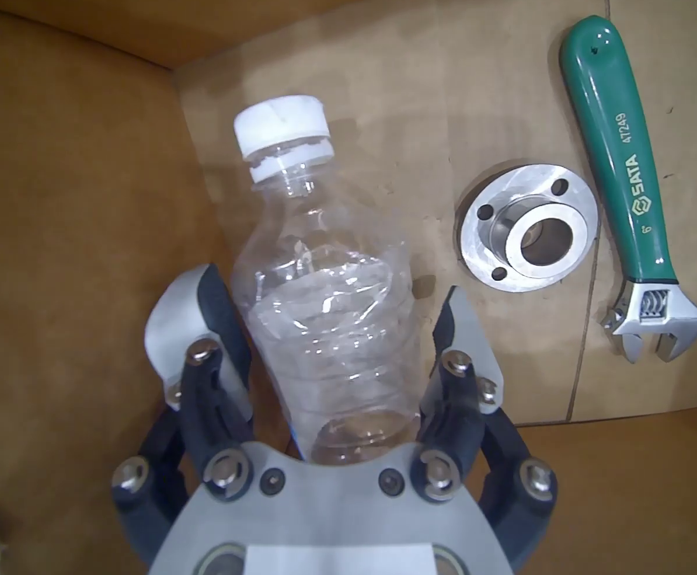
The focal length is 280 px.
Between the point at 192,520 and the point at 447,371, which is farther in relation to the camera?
the point at 447,371

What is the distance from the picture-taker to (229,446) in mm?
64

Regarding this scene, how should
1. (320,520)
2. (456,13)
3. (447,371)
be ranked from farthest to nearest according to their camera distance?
(456,13) > (447,371) > (320,520)

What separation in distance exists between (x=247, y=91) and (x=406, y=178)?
8.8cm

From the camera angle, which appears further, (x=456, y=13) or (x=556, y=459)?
(x=556, y=459)

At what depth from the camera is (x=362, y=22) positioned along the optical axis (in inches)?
4.45

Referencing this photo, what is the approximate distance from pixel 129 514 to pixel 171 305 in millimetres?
57

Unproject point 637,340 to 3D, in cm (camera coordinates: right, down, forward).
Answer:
(15.5, 2.8, 14.6)

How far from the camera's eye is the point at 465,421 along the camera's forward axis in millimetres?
72

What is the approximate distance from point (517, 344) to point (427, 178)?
10.7 centimetres

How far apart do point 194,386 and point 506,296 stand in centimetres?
15.3

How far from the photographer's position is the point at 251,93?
12.8cm

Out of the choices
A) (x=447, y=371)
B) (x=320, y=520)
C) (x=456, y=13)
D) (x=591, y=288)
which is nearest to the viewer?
(x=320, y=520)

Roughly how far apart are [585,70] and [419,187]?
0.259 ft

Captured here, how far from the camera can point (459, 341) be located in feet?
0.325

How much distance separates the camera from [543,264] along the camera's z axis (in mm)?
130

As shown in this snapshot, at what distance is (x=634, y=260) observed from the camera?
13.2 cm

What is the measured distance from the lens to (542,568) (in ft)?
0.374

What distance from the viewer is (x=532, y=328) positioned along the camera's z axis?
15.8 centimetres

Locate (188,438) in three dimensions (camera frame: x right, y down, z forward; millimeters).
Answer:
(-39, 37, 66)

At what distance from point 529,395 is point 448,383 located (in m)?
0.126

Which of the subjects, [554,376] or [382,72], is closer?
[382,72]

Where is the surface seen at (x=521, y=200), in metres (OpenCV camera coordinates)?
(0.078, -0.039, 0.127)
